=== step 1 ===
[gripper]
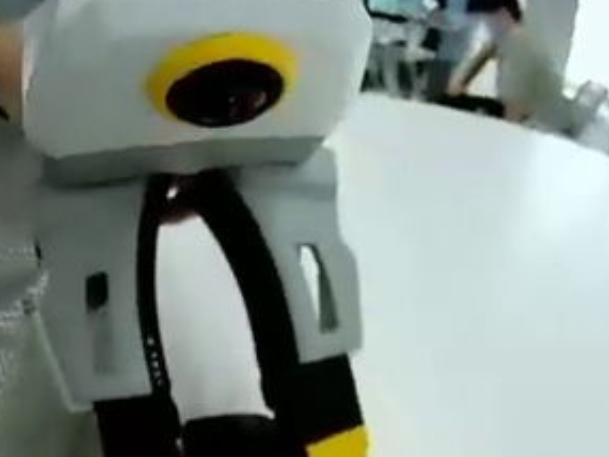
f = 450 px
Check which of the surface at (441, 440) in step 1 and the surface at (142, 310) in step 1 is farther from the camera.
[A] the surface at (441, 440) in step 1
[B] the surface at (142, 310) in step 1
[A]
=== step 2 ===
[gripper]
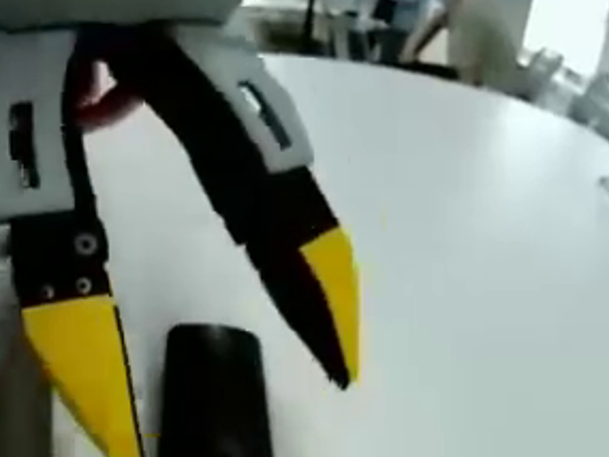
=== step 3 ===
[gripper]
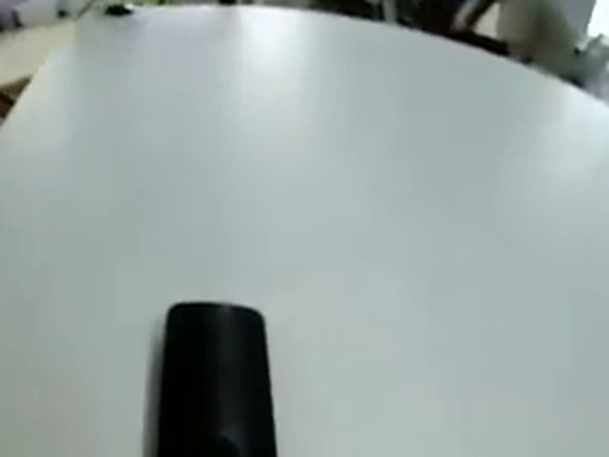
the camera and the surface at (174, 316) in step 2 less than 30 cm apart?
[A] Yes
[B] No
[A]
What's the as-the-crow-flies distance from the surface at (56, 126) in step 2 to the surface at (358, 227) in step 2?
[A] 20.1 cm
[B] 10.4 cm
[A]
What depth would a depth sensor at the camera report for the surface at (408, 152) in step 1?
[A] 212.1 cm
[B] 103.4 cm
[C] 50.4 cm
[C]
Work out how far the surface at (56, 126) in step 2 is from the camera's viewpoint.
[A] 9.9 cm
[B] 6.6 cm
[A]
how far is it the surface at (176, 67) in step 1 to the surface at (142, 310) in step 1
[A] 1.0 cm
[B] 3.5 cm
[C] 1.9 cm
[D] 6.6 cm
[D]
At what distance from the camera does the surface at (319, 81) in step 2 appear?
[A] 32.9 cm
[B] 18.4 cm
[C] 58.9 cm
[C]
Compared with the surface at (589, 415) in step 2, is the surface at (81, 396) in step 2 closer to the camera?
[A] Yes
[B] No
[A]
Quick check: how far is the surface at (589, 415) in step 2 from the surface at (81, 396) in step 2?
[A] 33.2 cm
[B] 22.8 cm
[B]
